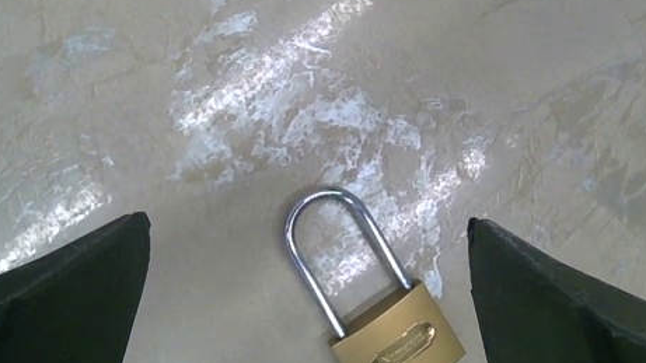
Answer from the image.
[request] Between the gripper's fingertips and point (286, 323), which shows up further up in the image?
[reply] The gripper's fingertips.
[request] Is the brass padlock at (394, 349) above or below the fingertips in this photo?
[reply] Below.
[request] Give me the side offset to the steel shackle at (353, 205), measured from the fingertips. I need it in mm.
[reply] right by 17
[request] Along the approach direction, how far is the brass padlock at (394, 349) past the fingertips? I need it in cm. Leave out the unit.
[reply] 2.1
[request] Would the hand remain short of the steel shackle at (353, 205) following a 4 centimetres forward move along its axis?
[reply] Yes.
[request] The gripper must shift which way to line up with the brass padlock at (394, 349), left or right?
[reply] right
